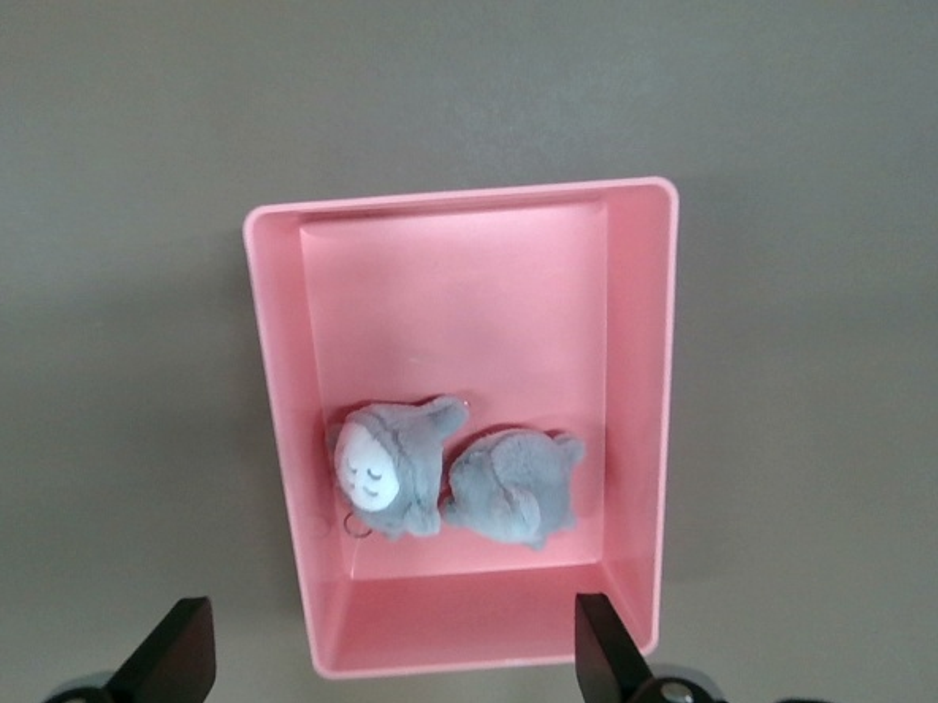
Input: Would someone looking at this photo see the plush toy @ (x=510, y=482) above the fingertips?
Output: Yes.
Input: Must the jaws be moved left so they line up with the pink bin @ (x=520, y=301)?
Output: No.
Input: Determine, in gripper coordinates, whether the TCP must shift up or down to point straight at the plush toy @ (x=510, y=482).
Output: Down.
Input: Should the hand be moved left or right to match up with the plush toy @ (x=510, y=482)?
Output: Right.
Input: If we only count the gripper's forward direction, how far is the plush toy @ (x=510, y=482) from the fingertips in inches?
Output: 9.7 inches.
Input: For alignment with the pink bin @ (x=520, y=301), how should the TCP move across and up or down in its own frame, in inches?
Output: Right by 3.0 inches; up by 3.4 inches.
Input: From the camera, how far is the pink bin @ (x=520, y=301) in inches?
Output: 17.8 inches.
